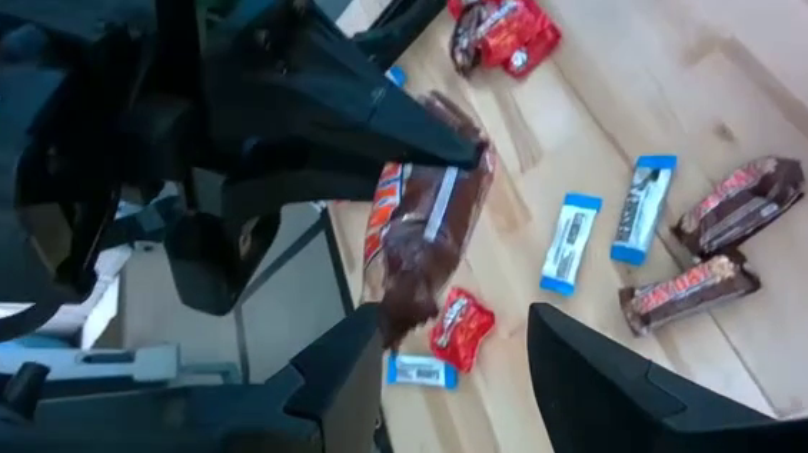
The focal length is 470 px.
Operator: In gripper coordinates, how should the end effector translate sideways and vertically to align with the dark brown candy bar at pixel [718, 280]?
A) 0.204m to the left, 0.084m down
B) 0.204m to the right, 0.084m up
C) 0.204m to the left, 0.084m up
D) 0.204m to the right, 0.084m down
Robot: D
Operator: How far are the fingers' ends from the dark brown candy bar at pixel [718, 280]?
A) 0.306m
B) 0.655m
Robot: A
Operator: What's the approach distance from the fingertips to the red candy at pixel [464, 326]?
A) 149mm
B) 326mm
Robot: B
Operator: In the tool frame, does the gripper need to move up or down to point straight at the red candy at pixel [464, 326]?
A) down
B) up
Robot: A
